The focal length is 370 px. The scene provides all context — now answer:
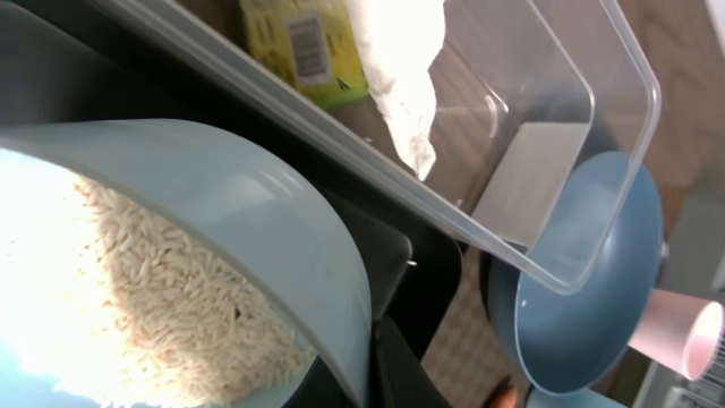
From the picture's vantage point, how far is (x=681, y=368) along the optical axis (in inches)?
12.96

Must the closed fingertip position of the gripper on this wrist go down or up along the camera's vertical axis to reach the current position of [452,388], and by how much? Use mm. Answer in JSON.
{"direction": "down", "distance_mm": 120}

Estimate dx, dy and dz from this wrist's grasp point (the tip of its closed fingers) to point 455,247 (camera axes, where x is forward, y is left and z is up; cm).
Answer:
(13.3, -5.7, 0.7)

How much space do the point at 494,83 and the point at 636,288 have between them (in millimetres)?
252

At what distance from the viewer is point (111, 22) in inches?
5.92

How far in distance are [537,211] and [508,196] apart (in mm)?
27

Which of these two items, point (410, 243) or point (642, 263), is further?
point (642, 263)

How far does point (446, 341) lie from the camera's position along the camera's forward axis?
0.293m

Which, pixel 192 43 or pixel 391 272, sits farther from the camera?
pixel 391 272

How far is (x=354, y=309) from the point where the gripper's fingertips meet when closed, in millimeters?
21

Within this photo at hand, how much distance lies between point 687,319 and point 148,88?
1.470 feet

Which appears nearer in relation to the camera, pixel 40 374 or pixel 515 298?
pixel 40 374

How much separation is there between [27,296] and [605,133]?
0.277 meters

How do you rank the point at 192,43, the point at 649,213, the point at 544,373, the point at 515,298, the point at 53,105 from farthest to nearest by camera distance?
the point at 649,213
the point at 544,373
the point at 515,298
the point at 53,105
the point at 192,43

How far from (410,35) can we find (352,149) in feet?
0.395

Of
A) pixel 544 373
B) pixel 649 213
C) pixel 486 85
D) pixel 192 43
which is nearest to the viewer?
pixel 192 43

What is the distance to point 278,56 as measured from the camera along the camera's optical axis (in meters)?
0.172

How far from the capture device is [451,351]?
0.297 metres

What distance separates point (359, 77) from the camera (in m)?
0.193

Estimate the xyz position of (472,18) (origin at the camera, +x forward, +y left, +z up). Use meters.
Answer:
(0.224, -0.066, 0.114)

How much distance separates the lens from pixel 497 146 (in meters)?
0.284

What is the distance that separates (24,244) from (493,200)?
0.250m

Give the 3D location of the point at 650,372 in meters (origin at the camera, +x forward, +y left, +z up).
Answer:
(0.416, -0.326, -0.192)

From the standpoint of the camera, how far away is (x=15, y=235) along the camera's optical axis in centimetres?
8.9

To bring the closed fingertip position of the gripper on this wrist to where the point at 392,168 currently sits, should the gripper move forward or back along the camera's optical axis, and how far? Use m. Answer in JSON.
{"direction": "forward", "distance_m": 0.029}

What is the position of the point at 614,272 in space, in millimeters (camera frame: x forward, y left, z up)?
(361, -247, -68)

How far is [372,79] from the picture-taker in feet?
0.669
